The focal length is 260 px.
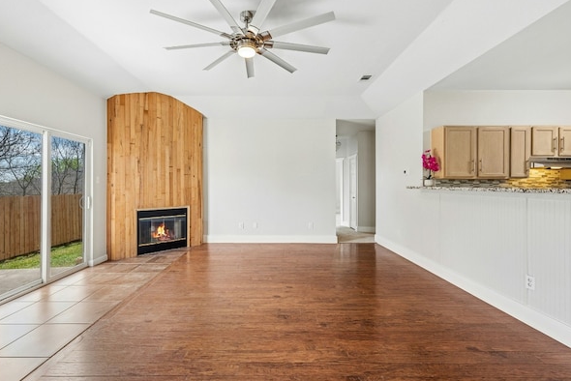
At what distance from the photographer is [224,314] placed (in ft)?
8.61

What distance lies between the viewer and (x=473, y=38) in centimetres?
274

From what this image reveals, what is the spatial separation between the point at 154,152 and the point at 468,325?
17.0 ft

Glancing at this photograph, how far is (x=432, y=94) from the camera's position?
4.06m

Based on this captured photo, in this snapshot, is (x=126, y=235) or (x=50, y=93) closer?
(x=50, y=93)

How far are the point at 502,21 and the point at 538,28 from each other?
0.98 feet

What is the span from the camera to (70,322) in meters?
2.48

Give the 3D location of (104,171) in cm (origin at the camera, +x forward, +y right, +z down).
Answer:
(456, -318, -34)

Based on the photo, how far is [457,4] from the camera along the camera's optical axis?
244 cm

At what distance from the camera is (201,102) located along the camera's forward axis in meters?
5.07

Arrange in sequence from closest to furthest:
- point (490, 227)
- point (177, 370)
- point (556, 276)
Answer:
point (177, 370) → point (556, 276) → point (490, 227)

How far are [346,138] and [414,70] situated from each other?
14.1 ft

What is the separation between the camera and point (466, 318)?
8.54 feet

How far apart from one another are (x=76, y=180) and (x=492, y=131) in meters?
6.30

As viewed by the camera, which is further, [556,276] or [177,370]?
[556,276]

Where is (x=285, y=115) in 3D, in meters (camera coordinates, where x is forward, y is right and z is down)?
(5.58, 0.00, -1.60)

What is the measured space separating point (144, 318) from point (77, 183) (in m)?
2.77

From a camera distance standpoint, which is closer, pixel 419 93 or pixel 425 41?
pixel 425 41

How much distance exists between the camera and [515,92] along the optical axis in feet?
13.4

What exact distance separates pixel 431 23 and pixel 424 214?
2.58m

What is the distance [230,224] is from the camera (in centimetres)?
579

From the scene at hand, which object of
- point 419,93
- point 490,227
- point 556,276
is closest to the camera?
point 556,276

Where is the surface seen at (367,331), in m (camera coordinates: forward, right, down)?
(2.35, 0.71, 1.22)
